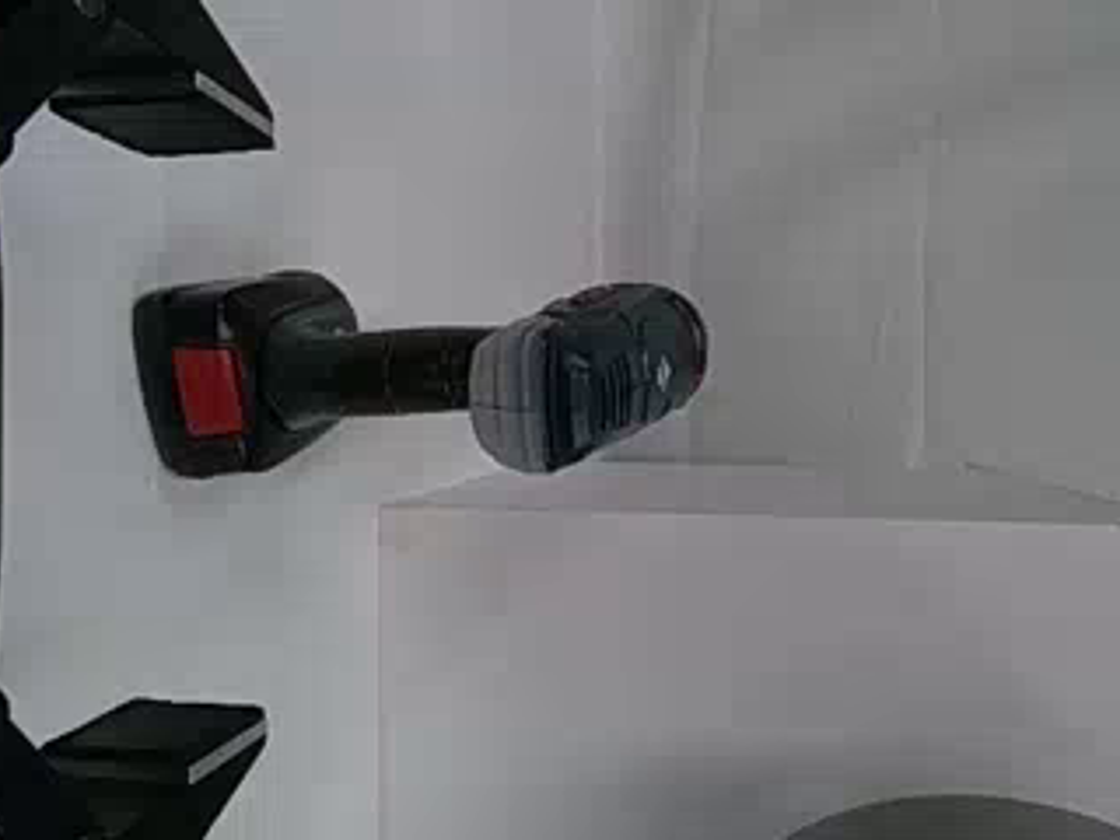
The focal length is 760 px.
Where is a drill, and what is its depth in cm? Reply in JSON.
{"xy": [593, 383], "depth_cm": 20.7}
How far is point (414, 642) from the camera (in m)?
0.399
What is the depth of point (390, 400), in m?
0.249
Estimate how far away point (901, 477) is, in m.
0.543
